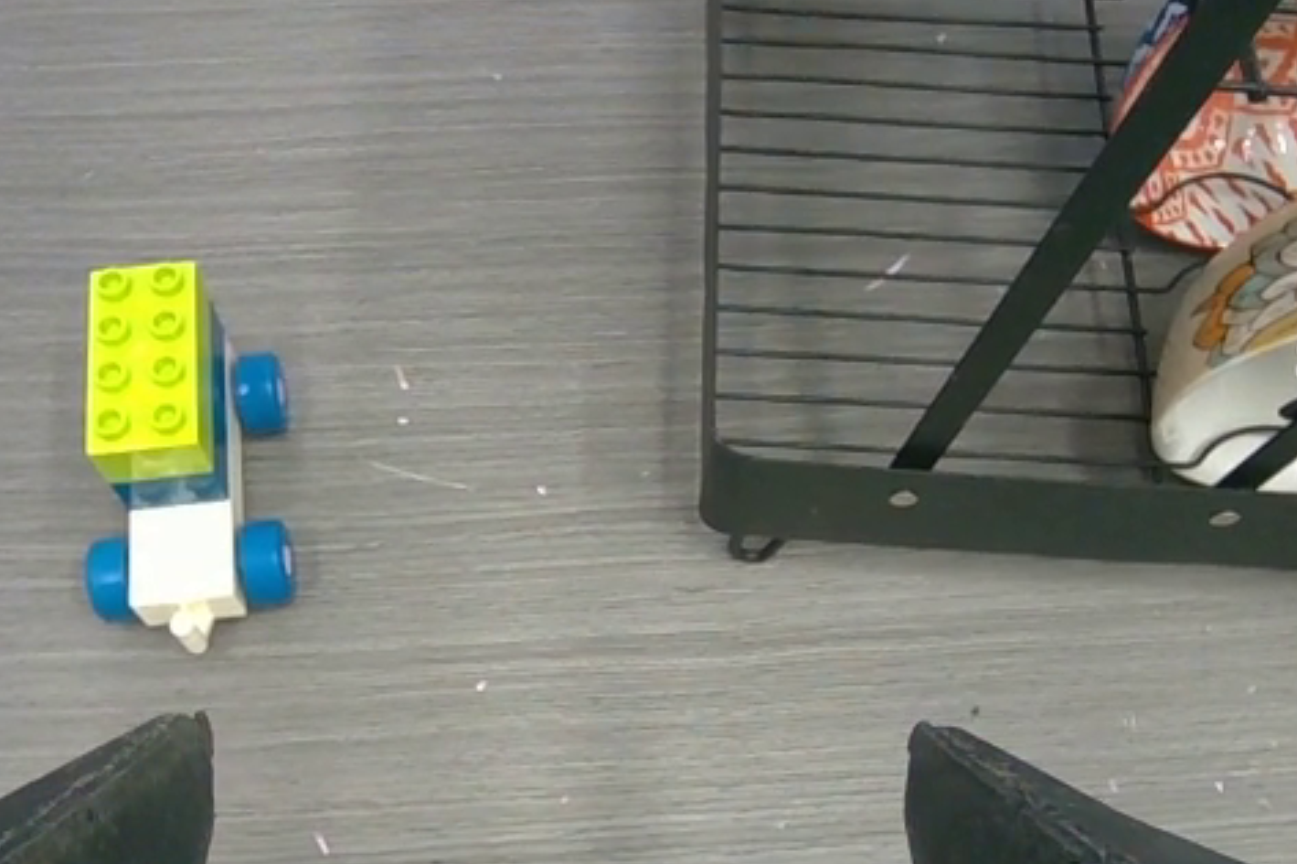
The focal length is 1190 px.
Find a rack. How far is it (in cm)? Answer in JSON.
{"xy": [941, 286], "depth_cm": 44.0}
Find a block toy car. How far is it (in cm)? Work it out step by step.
Pixel: (193, 569)
Opposite edges: (190, 264), (190, 651)
Apparent size = 651 − 264 = 387 px
Actual size ≈ 11.8 cm
Distance = focal length × actual size ÷ apparent size = 1190 × 11.8 ÷ 387 = 36.3 cm
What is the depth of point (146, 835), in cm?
12.6
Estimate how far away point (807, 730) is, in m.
0.38
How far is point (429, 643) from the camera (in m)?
0.39
